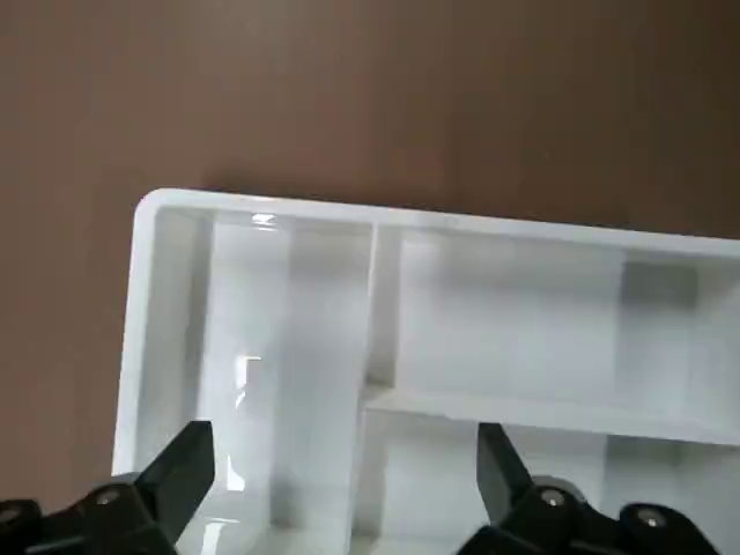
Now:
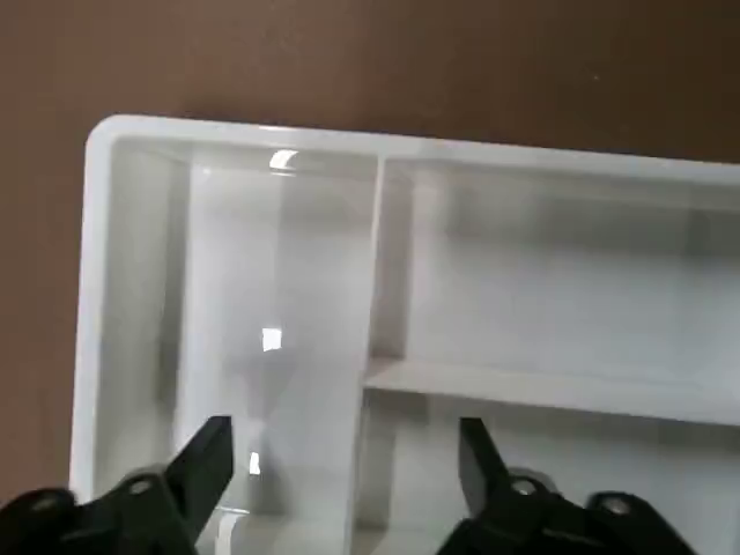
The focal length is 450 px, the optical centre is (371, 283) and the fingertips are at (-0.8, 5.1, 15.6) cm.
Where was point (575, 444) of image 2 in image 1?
[541, 458]
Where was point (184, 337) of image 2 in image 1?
[203, 366]
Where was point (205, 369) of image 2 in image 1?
[220, 394]
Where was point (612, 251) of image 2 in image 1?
[573, 298]
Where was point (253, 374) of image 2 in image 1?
[261, 398]
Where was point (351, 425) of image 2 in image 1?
[349, 444]
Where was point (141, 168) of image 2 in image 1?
[176, 227]
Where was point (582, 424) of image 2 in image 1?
[547, 441]
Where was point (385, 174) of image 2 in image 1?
[378, 236]
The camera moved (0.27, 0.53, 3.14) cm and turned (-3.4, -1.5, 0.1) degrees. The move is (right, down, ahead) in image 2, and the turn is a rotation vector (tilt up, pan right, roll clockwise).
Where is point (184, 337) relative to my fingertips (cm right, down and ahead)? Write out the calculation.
In image 1: (203, 366)
Lens distortion: small
Corrected for the turn = (203, 366) rotated by (3.4, 1.5, -0.1) degrees = (218, 338)
Shift in x = 218 - 184 = 34 px
Pixels from centre = 218 - 371 = -153 px
Depth = (focal length * move right - pixels from centre * move ahead) / shift = (450 * 0.27 - (-153) * 3.14) / 34 = (121.5 - (-480.42)) / 34 = 601.92 / 34 = 17.7 cm
Right of the camera = (x - centre x) * depth / focal length = (184 - 371) * 17.7 / 450 = -7.4 cm
Down from the camera = (y - centre y) * depth / focal length = (337 - 283) * 17.7 / 450 = 2.1 cm
From the fingertips = (right, down, depth) - fingertips = (-7.4, 2.1, 17.7) - (-0.8, 5.1, 15.6) = (-6.6, -3.0, 2.1) cm
If I closed now, would that point be between the fingertips? no
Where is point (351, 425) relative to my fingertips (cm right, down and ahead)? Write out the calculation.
In image 1: (349, 444)
Lens distortion: small
Corrected for the turn = (349, 444) rotated by (3.4, 1.5, -0.1) degrees = (361, 414)
Shift in y = 414 - 425 = -11 px
Pixels from centre = 414 - 283 = 131 px
Depth = (focal length * move down - pixels from centre * move ahead) / shift = (450 * 0.53 - 131 * 3.14) / (-11) = (238.5 - 411.34) / (-11) = -172.84 / (-11) = 15.7 cm
Right of the camera = (x - centre x) * depth / focal length = (351 - 371) * 15.7 / 450 = -0.7 cm
Down from the camera = (y - centre y) * depth / focal length = (425 - 283) * 15.7 / 450 = 5.0 cm
From the fingertips = (right, down, depth) - fingertips = (-0.7, 5.0, 15.7) - (-0.8, 5.1, 15.6) = (0.1, -0.1, 0.1) cm
If I closed now, would that point be between the fingertips? yes
